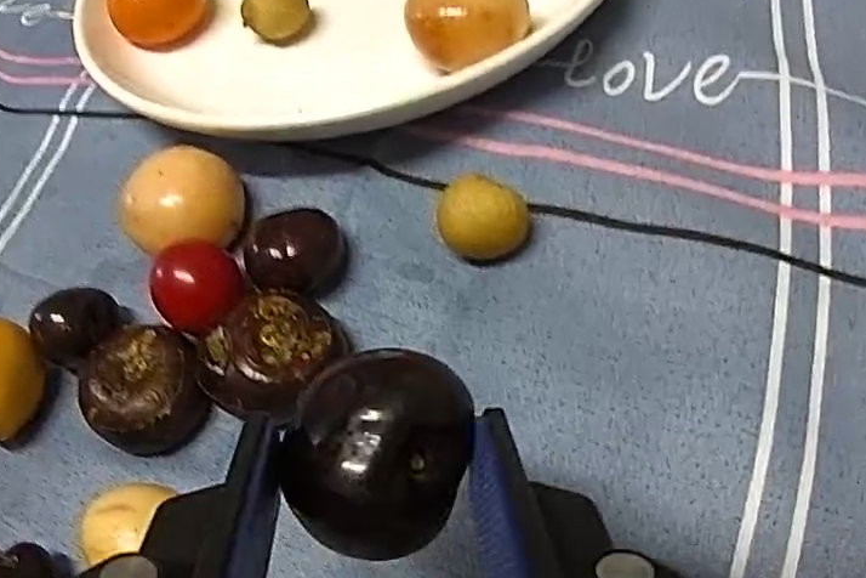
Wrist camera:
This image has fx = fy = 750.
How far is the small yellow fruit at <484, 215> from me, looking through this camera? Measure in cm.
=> The distance between the lens and the small yellow fruit at <484, 215> is 22.0 cm.
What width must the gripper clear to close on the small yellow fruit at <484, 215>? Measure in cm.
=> The real-world width of the small yellow fruit at <484, 215> is close to 2.9 cm.
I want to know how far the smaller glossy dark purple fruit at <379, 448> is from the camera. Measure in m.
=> The range from the camera to the smaller glossy dark purple fruit at <379, 448> is 0.117 m.
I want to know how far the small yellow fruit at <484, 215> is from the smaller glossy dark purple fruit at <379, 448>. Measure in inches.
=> The Euclidean distance from the small yellow fruit at <484, 215> to the smaller glossy dark purple fruit at <379, 448> measures 4.6 in.
